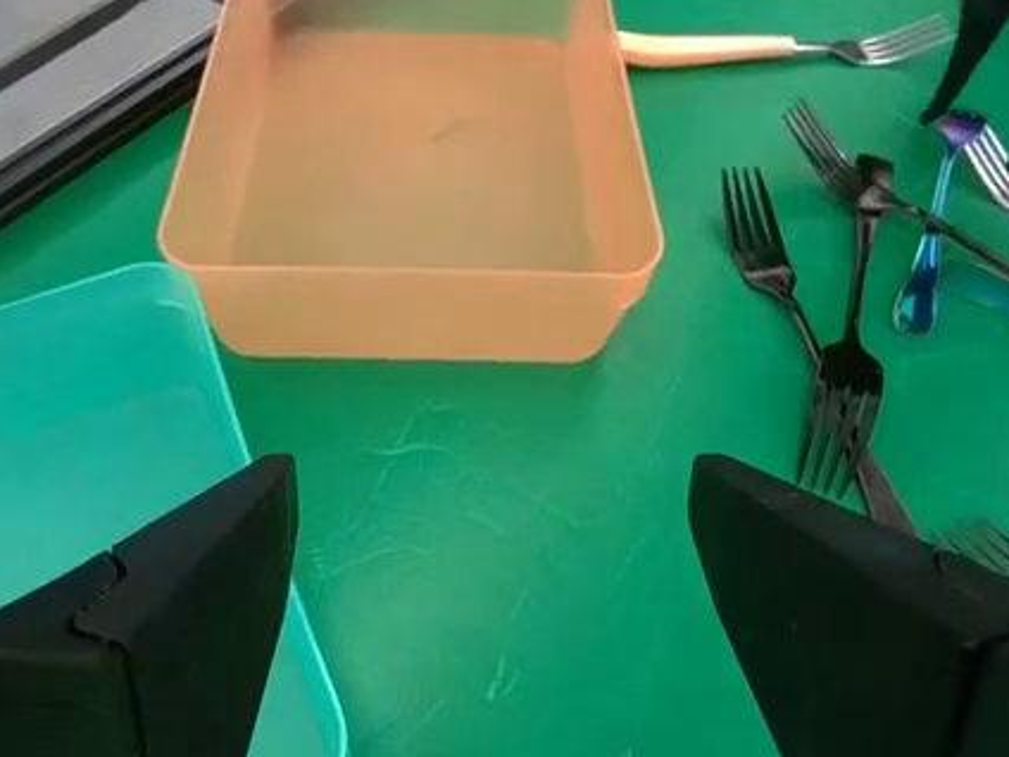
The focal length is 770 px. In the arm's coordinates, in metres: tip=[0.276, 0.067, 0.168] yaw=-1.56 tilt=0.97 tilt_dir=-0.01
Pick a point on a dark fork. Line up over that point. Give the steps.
Dark fork: at (757, 244)
Going straight down, the gripper lands at: (441, 721)
Gap right in the picture ≈ 0.153 m
Gap up in the picture ≈ 0.207 m
Picture right, in the arm's axes = (cos(yaw), sin(yaw)) = (cos(-1.56), sin(-1.56)) = (0.011, -1.000)
Picture up, in the arm's axes = (-sin(yaw), cos(yaw)) = (1.000, 0.011)
Move = gap right × picture right + gap up × picture up = 0.153 × (0.011, -1.000) + 0.207 × (1.000, 0.011) = (0.209, -0.151) m
Goal = tip + move = (0.276, 0.067) + (0.209, -0.151) = (0.485, -0.084) m
Length of the move = √(0.209² + (-0.151)²) = 0.258 m
Lined up to begin with (within 0.02 m)? 0.258 ≥ 0.02, so no
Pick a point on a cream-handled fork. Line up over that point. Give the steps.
Cream-handled fork: at (650, 51)
Going straight down, the gripper lands at: (441, 721)
Gap right in the picture ≈ 0.125 m
Gap up in the picture ≈ 0.350 m
Picture right, in the arm's axes = (cos(yaw), sin(yaw)) = (cos(-1.56), sin(-1.56)) = (0.011, -1.000)
Picture up, in the arm's axes = (-sin(yaw), cos(yaw)) = (1.000, 0.011)
Move = gap right × picture right + gap up × picture up = 0.125 × (0.011, -1.000) + 0.350 × (1.000, 0.011) = (0.351, -0.121) m
Goal = tip + move = (0.276, 0.067) + (0.351, -0.121) = (0.627, -0.054) m
Length of the move = √(0.351² + (-0.121)²) = 0.371 m
Lined up to begin with (within 0.02 m)? 0.371 ≥ 0.02, so no
